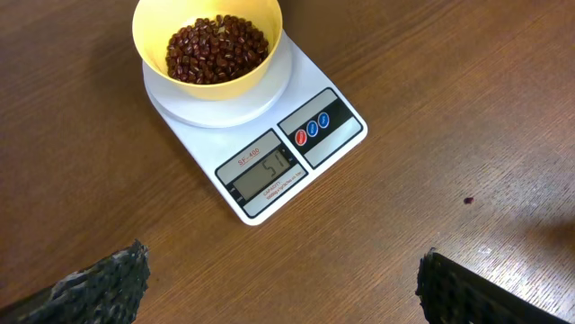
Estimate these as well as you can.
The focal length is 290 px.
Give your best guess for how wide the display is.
roughly 2.1cm
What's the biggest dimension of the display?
roughly 5.1cm
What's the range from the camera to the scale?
roughly 27.4cm
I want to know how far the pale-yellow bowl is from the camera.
roughly 25.5cm
